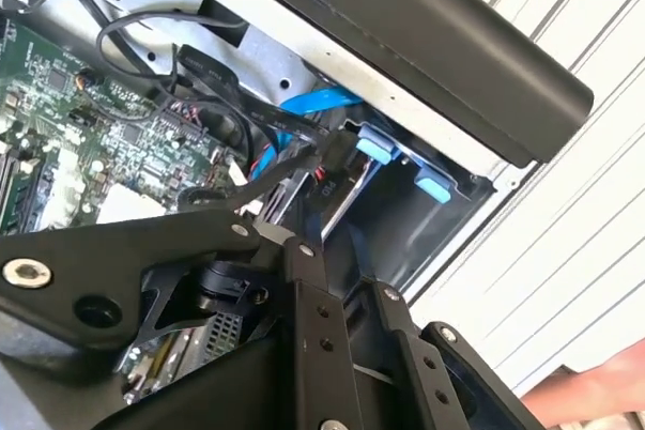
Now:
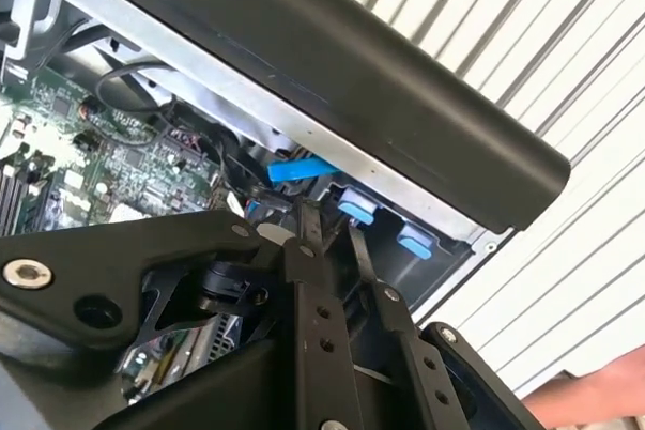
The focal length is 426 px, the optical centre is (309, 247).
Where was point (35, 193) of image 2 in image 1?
[28, 171]
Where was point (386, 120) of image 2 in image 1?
[408, 39]
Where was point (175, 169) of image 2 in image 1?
[175, 144]
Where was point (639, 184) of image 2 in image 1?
[641, 156]
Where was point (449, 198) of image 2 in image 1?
[471, 127]
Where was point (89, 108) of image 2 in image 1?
[86, 78]
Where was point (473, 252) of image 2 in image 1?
[494, 191]
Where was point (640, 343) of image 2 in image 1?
[641, 334]
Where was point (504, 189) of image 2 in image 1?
[528, 116]
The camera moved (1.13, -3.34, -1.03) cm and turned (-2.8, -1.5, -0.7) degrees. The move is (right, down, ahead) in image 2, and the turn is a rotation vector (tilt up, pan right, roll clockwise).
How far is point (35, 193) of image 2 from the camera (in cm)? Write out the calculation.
Match in image 1: (28, 171)
Lens distortion: small
With the camera's turn undone = (28, 171) rotated by (2.8, 1.5, 0.7) degrees = (42, 147)
Parallax in y = 147 - 193 = -46 px
Pixels from centre = 147 - 247 = -100 px
Depth = (focal length * move down - pixels from centre * move ahead) / parallax = (426 * (-3.34) - (-100) * (-1.03)) / (-46) = (-1422.84 - 103) / (-46) = -1525.84 / (-46) = 33.2 cm
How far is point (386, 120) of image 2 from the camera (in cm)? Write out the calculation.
Match in image 1: (408, 39)
Lens distortion: small
With the camera's turn undone = (408, 39) rotated by (2.8, 1.5, 0.7) degrees = (425, 12)
Parallax in y = 12 - 120 = -108 px
Pixels from centre = 12 - 247 = -235 px
Depth = (focal length * move down - pixels from centre * move ahead) / parallax = (426 * (-3.34) - (-235) * (-1.03)) / (-108) = (-1422.84 - 242.05) / (-108) = -1664.89 / (-108) = 15.4 cm
